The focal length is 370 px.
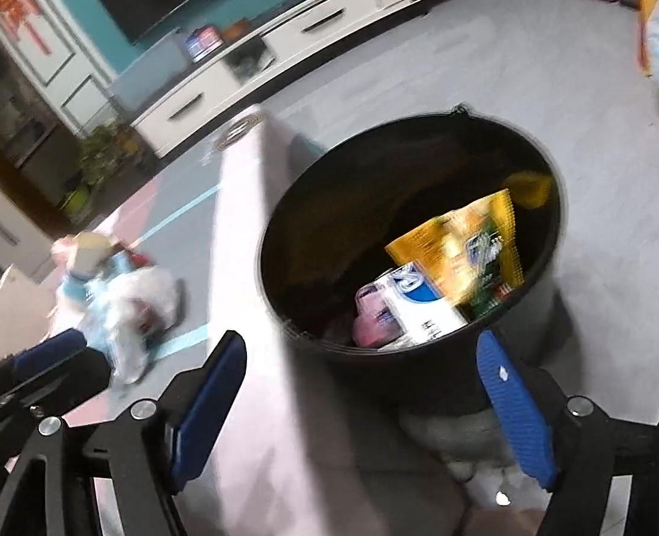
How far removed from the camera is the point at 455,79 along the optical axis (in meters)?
1.089

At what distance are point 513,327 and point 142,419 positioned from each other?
0.187 meters

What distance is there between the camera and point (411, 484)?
0.287 metres

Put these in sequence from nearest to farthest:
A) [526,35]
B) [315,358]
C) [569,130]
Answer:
[315,358], [569,130], [526,35]

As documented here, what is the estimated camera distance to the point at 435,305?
0.996 ft

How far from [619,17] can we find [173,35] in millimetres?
2119

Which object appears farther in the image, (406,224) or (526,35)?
(526,35)

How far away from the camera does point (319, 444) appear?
0.206m

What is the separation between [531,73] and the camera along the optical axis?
914 mm

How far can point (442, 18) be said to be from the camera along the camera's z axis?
4.825 feet

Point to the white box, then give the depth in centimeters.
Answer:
[417,308], 31.1 centimeters

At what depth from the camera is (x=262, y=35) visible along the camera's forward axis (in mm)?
1559

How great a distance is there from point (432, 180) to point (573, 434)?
0.985 feet

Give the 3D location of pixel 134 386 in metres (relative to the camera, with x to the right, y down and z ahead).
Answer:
(-0.185, 0.114, 0.300)

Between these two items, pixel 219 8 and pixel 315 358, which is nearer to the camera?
pixel 315 358

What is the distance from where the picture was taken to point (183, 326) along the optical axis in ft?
1.015

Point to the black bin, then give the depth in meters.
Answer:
(310,220), 0.329 meters

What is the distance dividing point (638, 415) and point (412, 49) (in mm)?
1563

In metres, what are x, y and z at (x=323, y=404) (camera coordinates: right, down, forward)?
(-0.005, 0.093, 0.239)
